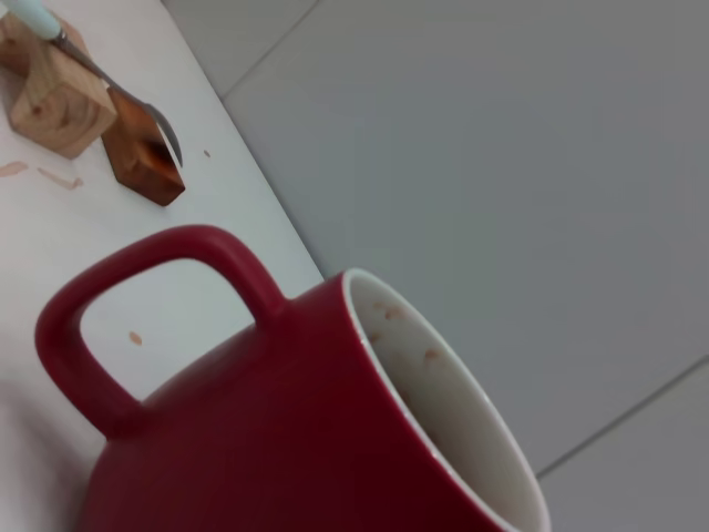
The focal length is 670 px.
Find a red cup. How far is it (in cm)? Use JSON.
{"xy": [338, 446], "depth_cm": 11.9}
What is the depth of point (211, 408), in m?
0.14
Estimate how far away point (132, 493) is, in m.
0.14
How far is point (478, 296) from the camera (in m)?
0.43
